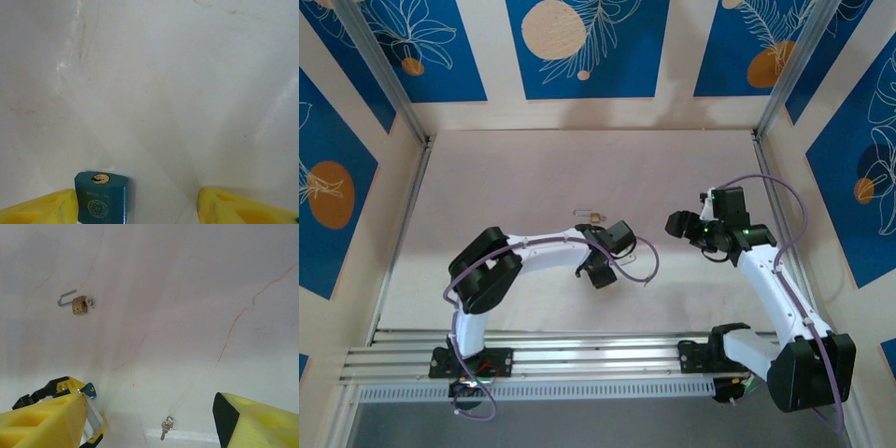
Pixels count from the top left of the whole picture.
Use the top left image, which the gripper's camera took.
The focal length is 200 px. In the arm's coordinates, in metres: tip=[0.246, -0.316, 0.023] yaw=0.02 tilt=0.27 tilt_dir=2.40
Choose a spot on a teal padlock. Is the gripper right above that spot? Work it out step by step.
Teal padlock: at (102, 202)
Going straight down, the gripper lands at: (139, 192)
Gap right in the image ≈ -0.014 m
Gap up in the image ≈ 0.000 m
Image right, in the arm's axes = (cos(yaw), sin(yaw)) = (cos(0.02), sin(0.02)) = (1.000, 0.020)
Image up, in the arm's axes = (-sin(yaw), cos(yaw)) = (-0.020, 1.000)
Move = gap right · image right + gap up · image up = -0.014 · (1.000, 0.020) + 0.000 · (-0.020, 1.000) = (-0.014, 0.000) m
Goal = tip + move = (0.246, -0.316) + (-0.014, 0.000) = (0.232, -0.316) m
Distance to move = √((-0.014)² + 0.000²) = 0.014 m
Lined up (within 0.02 m)? 0.014 < 0.02, so yes
